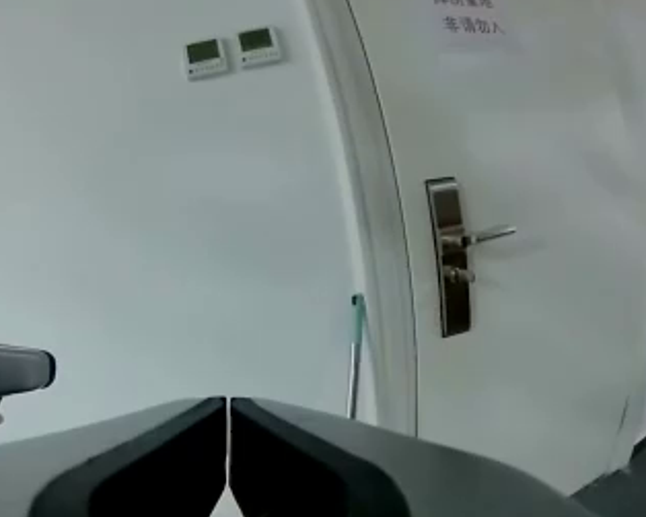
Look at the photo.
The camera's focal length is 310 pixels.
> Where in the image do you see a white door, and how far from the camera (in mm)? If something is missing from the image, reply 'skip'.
(507, 116), 283 mm
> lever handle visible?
Yes
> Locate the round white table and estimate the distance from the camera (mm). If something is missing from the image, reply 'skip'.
skip
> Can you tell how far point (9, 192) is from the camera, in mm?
234 mm
